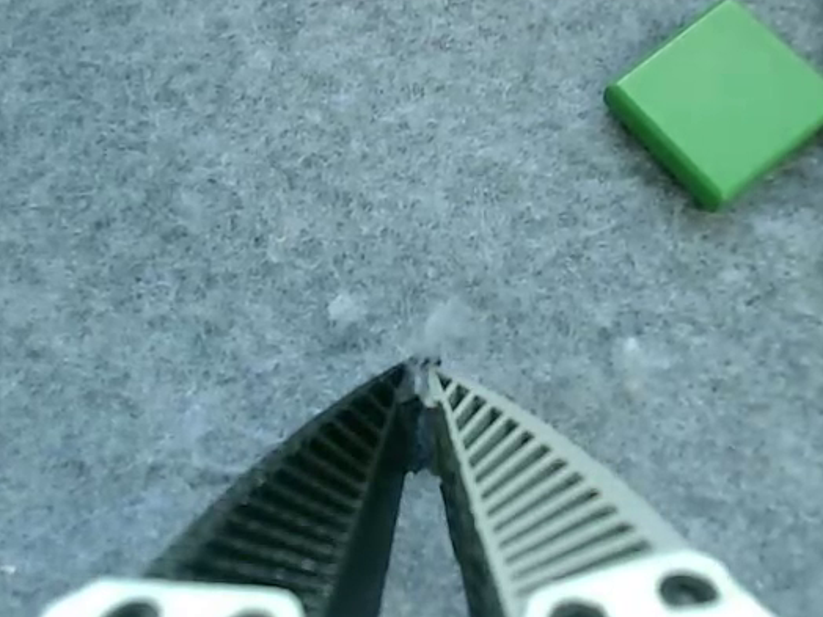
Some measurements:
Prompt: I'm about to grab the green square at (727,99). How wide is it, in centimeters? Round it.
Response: Something like 4 centimeters.

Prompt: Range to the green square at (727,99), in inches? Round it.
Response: Roughly 6 inches from the viewpoint.

